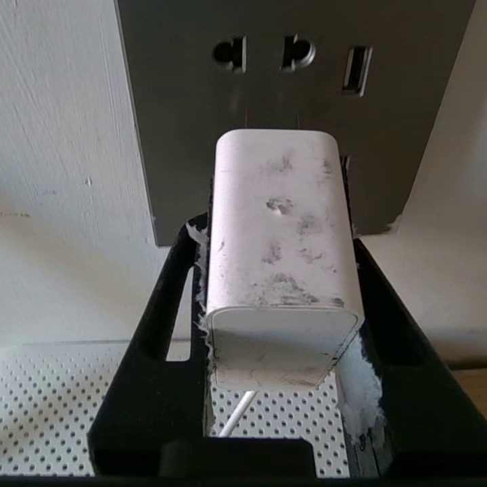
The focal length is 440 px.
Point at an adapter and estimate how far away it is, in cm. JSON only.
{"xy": [281, 244], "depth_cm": 9.0}
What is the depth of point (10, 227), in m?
0.158
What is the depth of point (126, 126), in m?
0.132
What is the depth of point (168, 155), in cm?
13.0
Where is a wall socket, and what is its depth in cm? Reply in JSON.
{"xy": [292, 75], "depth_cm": 11.5}
